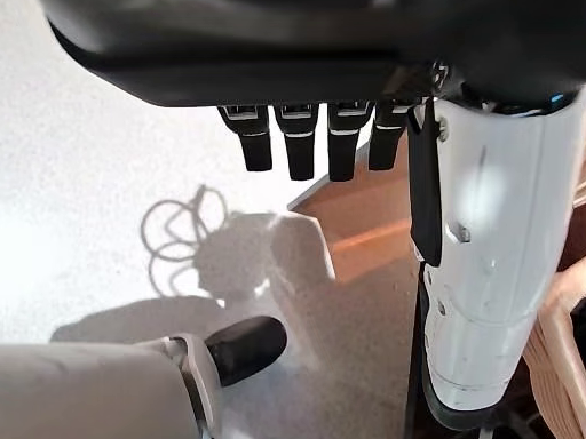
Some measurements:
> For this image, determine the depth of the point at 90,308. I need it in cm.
approx. 46.4 centimetres
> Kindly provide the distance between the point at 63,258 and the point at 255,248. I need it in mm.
approx. 232 millimetres
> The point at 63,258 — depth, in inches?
approx. 18.7 inches
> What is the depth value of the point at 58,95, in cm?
approx. 53.0 centimetres
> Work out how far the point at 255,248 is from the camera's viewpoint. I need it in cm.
approx. 51.7 centimetres
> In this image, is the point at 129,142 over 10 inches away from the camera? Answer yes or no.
yes
